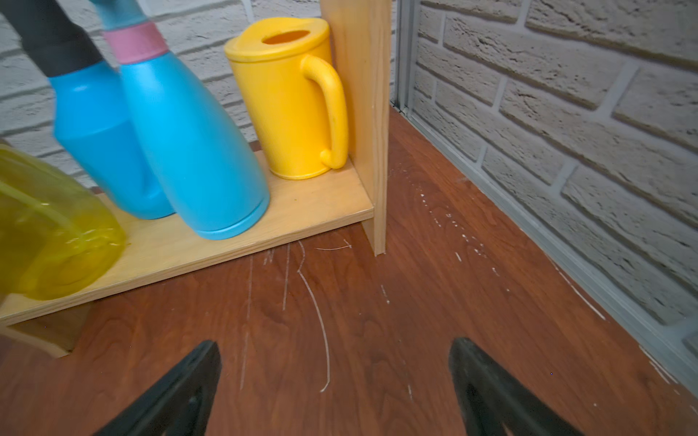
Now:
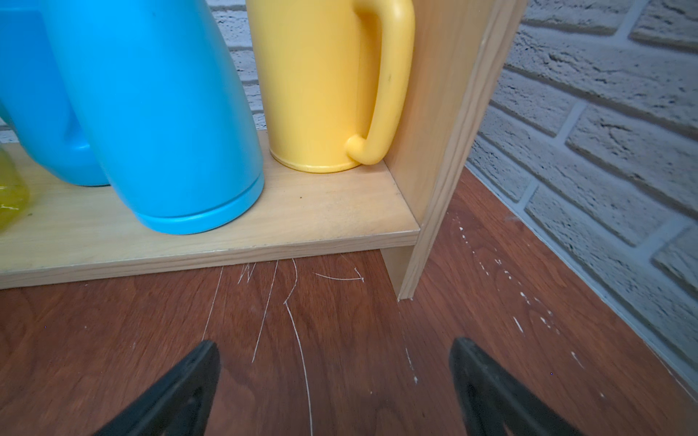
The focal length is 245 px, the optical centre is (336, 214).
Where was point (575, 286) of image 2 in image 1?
[504, 223]
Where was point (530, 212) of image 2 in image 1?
[486, 169]
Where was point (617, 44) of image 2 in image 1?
[519, 31]
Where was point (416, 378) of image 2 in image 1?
[388, 301]
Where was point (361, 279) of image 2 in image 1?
[349, 246]
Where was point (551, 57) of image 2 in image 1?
[480, 40]
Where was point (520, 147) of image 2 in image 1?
[470, 116]
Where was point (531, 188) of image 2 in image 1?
[483, 149]
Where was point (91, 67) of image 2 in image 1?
[167, 159]
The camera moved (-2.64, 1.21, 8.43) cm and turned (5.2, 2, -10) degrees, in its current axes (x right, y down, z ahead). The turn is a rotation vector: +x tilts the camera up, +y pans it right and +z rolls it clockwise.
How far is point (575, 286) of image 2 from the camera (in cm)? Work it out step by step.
Same point in image 1: (504, 223)
Lens distortion: small
Without the rotation = (504, 223) rotated by (-5.2, -2, 10) degrees = (488, 273)
Disparity in x = 488 - 575 = -87 px
Pixels from centre = 488 - 336 = 152 px
Depth = (focal length * move right - pixels from centre * move ahead) / disparity = (245 * (-2.64) - 152 * 8.43) / (-87) = (-646.8 - 1281.36) / (-87) = -1928.16 / (-87) = 22.2 cm
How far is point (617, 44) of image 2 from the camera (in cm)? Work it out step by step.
Same point in image 1: (519, 31)
Lens distortion: small, but non-square pixels can throw off triangulation
Estimated depth ≈ 22.4 cm
